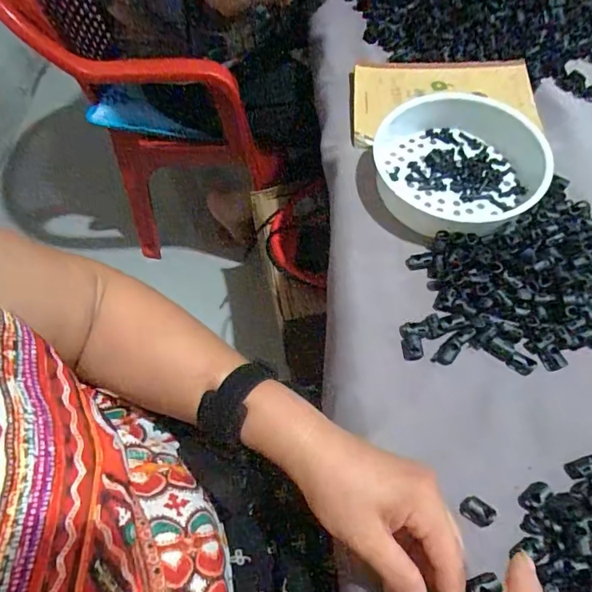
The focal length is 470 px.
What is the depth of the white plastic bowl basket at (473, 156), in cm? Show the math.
Edges: (373, 164), (554, 164)
Actual span ≈ 18.0 cm
Span in pixels = 554 − 373 = 181 px
Depth = focal length × actual span ÷ span in pixels = 470 × 18.0 ÷ 181 = 46.7 cm
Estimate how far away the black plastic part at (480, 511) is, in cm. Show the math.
Edges: (462, 500), (493, 521)
Actual span ≈ 2.7 cm
Span in pixels = √((493 − 462)² + (521 − 500)²) = 37 px
Depth = focal length × actual span ÷ span in pixels = 470 × 2.7 ÷ 37 = 34.3 cm
